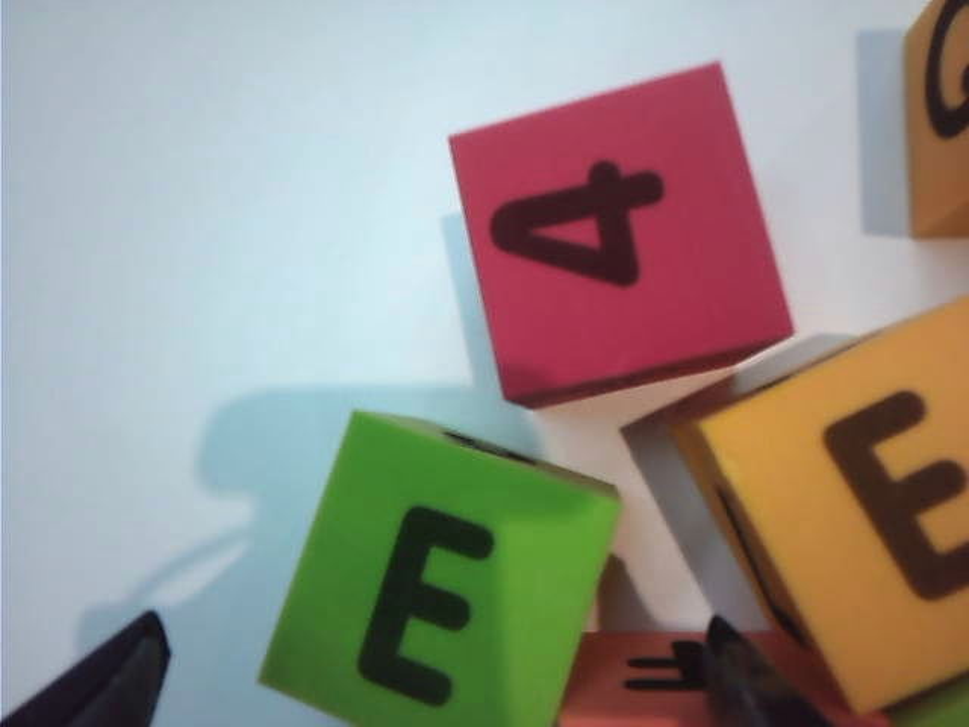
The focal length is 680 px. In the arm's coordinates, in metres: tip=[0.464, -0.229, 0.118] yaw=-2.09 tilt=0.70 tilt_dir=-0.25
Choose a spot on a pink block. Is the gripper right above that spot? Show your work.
Pink block: pixel (600, 700)
Spot straight below the gripper: (472, 610)
Gap right in the picture ≈ 0.021 m
Gap up in the picture ≈ -0.015 m
Picture right, in the arm's axes = (cos(yaw), sin(yaw)) = (cos(-2.09), sin(-2.09)) = (-0.496, -0.868)
Picture up, in the arm's axes = (-sin(yaw), cos(yaw)) = (0.868, -0.496)
Move = gap right × picture right + gap up × picture up = 0.021 × (-0.496, -0.868) + (-0.015) × (0.868, -0.496) = (-0.023, -0.011) m
Target = tip + move = (0.464, -0.229) + (-0.023, -0.011) = (0.441, -0.240) m
Length of the move = √((-0.023)² + (-0.011)²) = 0.025 m
Lined up (within 0.02 m)? 0.025 ≥ 0.02, so no
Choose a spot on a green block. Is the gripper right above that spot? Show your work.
Green block: pixel (924, 705)
Spot straight below the gripper: (472, 610)
Gap right in the picture ≈ 0.071 m
Gap up in the picture ≈ -0.010 m
Picture right, in the arm's axes = (cos(yaw), sin(yaw)) = (cos(-2.09), sin(-2.09)) = (-0.496, -0.868)
Picture up, in the arm's axes = (-sin(yaw), cos(yaw)) = (0.868, -0.496)
Move = gap right × picture right + gap up × picture up = 0.071 × (-0.496, -0.868) + (-0.010) × (0.868, -0.496) = (-0.044, -0.057) m
Target = tip + move = (0.464, -0.229) + (-0.044, -0.057) = (0.420, -0.286) m
Length of the move = √((-0.044)² + (-0.057)²) = 0.072 m
Lined up (within 0.02 m)? 0.072 ≥ 0.02, so no
